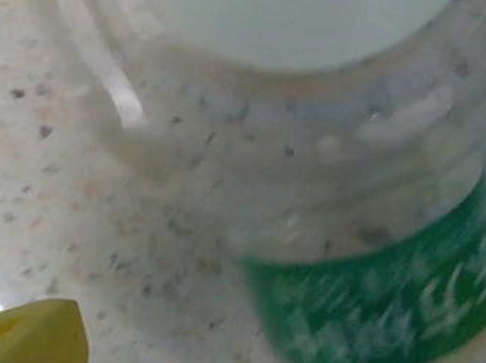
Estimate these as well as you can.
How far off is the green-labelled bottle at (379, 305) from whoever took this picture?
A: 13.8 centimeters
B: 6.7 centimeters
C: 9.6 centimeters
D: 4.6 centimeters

B: 6.7 centimeters

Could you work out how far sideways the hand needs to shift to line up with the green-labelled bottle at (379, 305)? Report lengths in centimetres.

right by 0.7 centimeters

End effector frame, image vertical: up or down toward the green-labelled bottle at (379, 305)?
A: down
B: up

B: up

